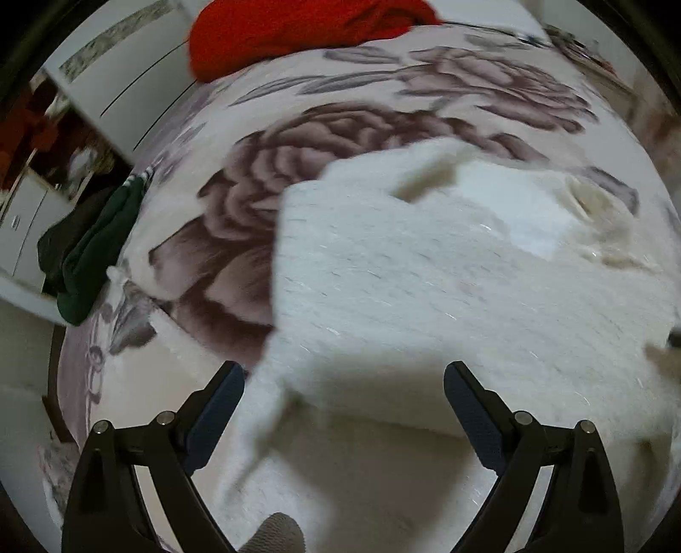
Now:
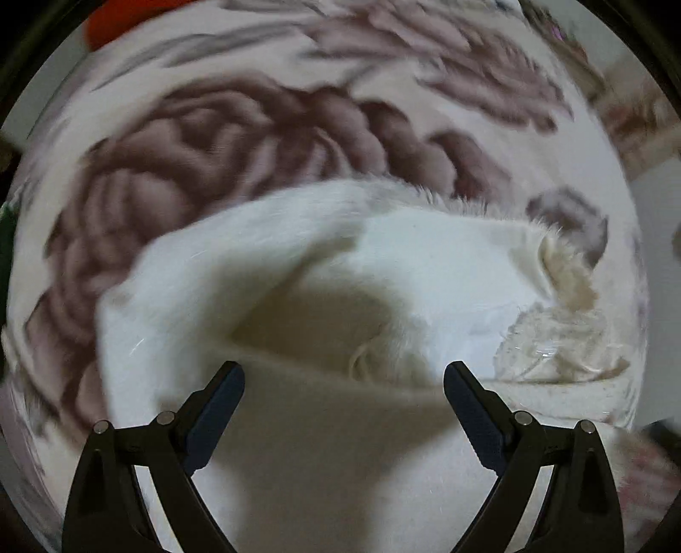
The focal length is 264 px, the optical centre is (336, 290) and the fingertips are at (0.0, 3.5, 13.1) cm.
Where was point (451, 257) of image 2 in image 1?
[513, 187]
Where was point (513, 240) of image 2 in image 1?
[552, 183]
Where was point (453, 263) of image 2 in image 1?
[514, 190]
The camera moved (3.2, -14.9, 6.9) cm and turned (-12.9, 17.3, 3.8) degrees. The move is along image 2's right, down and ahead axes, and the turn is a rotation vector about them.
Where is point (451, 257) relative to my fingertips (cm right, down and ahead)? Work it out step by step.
In image 1: (513, 187)
Lens distortion: too large to triangulate
Depth by eye ≈ 15.5 cm
Right of the camera ≈ 7.3 cm
Down from the camera ≈ -2.1 cm
From the fingertips = (right, down, depth) − fingertips = (7.3, -2.1, 15.5) − (0.0, 3.5, 13.1) = (7.3, -5.6, 2.4) cm
Would the fingertips close on that exact spot? no
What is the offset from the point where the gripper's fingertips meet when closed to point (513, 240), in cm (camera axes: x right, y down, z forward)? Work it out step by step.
In image 1: (552, 183)
Lens distortion: too large to triangulate
Depth by eye ≈ 16.2 cm
Right of the camera ≈ 13.3 cm
Down from the camera ≈ -3.7 cm
From the fingertips = (right, down, depth) − fingertips = (13.3, -3.7, 16.2) − (0.0, 3.5, 13.1) = (13.3, -7.2, 3.1) cm
Would the fingertips close on that exact spot? no
